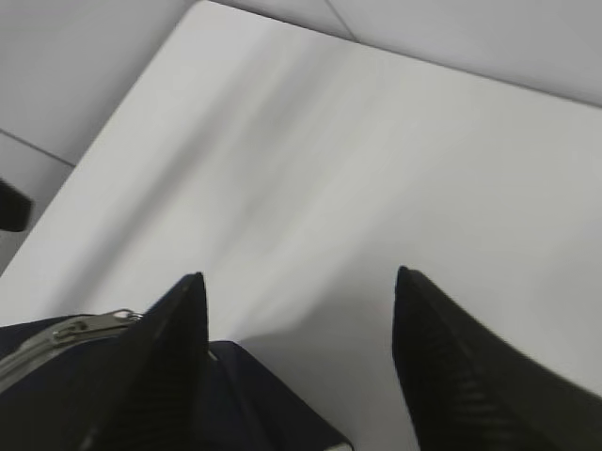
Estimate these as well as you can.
deeper of pixel column 531, row 268 and pixel column 325, row 238: Pixel column 325, row 238
deeper of pixel column 115, row 194 and pixel column 24, row 61: Pixel column 24, row 61
deeper of pixel column 418, row 222 and pixel column 106, row 25: Pixel column 106, row 25
